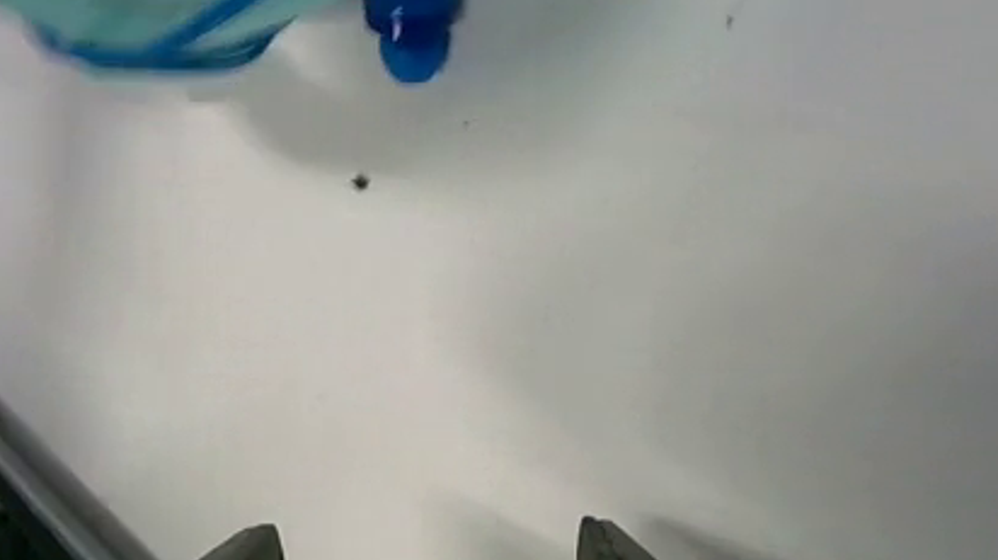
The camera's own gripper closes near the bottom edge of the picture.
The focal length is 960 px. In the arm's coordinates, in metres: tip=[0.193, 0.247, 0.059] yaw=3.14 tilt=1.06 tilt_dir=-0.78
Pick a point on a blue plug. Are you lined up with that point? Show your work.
Blue plug: pixel (405, 13)
Going straight down, the gripper lands at: (583, 501)
Error right in the image ≈ -0.029 m
Error up in the image ≈ 0.085 m
Image right, in the arm's axes = (cos(yaw), sin(yaw)) = (cos(3.14), sin(3.14)) = (-1.000, 0.002)
Image up, in the arm's axes = (-sin(yaw), cos(yaw)) = (-0.002, -1.000)
Move = error right * image right + error up * image up = -0.029 * (-1.000, 0.002) + 0.085 * (-0.002, -1.000) = (0.029, -0.085) m
New position = tip + move = (0.193, 0.247) + (0.029, -0.085) = (0.222, 0.162) m
Length of the move = sqrt(0.029^2 + (-0.085)^2) = 0.090 m
Lined up (within 0.02 m)? 0.090 >= 0.02, so no
